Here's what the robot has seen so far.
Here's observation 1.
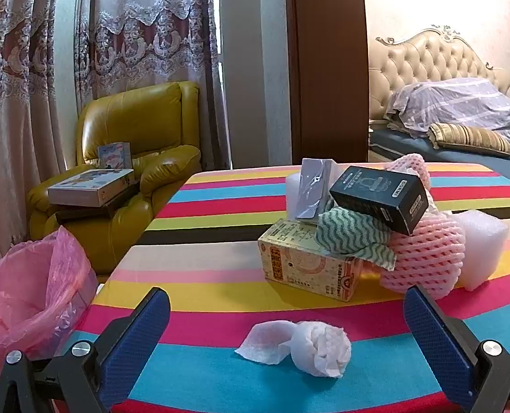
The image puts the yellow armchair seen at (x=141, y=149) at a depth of 60.0 inches.
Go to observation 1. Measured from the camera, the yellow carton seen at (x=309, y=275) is 10.1 inches away.
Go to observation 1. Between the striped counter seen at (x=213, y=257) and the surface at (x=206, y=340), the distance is 5.1 inches.
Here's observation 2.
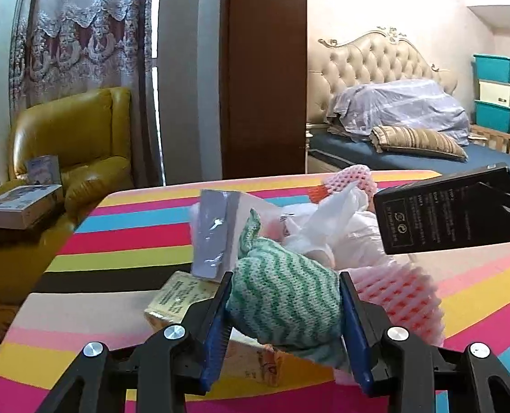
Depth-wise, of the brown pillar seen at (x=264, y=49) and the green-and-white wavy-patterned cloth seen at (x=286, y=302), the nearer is the green-and-white wavy-patterned cloth.
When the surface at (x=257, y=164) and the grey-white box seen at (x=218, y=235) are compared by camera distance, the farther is the surface at (x=257, y=164).
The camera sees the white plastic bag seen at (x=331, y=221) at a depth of 8.4 inches.
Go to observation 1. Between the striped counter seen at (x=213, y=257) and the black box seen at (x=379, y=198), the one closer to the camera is the black box.
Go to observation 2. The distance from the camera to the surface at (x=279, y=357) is 6.2 inches.
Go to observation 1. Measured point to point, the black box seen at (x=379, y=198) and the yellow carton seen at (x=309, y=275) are 3.9 inches apart.
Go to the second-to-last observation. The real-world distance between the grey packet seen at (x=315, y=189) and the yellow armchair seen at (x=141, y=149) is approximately 58.4 inches.
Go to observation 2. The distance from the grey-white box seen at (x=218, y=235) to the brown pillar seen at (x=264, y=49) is 28.5 inches.
